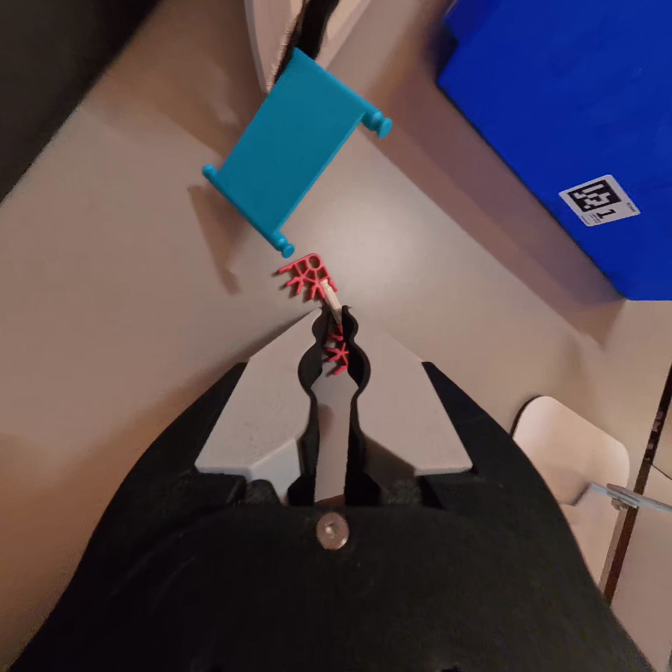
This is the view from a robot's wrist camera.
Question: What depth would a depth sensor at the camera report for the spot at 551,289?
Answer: about 22.6 cm

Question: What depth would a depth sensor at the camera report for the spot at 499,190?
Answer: about 20.2 cm

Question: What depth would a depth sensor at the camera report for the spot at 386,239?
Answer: about 16.9 cm

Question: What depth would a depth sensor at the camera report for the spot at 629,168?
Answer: about 16.4 cm

